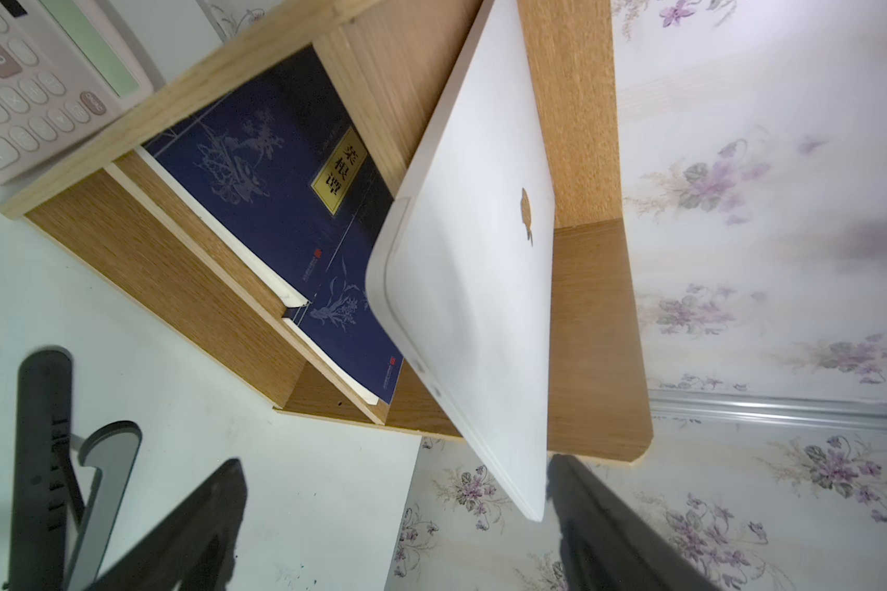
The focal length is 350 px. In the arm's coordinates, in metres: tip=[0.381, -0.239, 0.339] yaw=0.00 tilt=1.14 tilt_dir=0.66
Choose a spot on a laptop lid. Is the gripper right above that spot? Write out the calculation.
Laptop lid: pixel (493, 210)
Where the gripper would land: (16, 376)
Offset right in the image ≈ 0.080 m
Offset up in the image ≈ 0.088 m
Image right, in the arm's axes = (cos(yaw), sin(yaw)) = (cos(0.00), sin(0.00)) = (1.000, 0.000)
Image up, in the arm's axes = (-sin(yaw), cos(yaw)) = (0.000, 1.000)
Move = offset right × image right + offset up × image up = 0.080 × (1.000, 0.000) + 0.088 × (0.000, 1.000) = (0.080, 0.088) m
New position = tip + move = (0.381, -0.239) + (0.080, 0.088) = (0.461, -0.151) m
Length of the move = √(0.080² + 0.088²) = 0.119 m
Lined up (within 0.02 m)? 0.119 ≥ 0.02, so no
